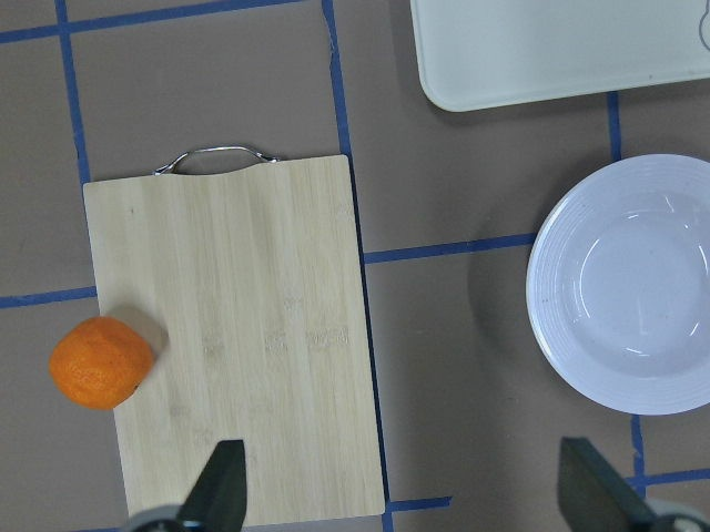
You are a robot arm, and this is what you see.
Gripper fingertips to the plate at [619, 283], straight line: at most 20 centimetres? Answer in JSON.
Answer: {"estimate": false}
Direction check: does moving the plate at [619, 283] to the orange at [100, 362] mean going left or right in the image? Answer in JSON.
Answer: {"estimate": "left"}
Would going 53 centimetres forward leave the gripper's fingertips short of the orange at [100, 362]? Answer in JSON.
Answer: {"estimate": false}
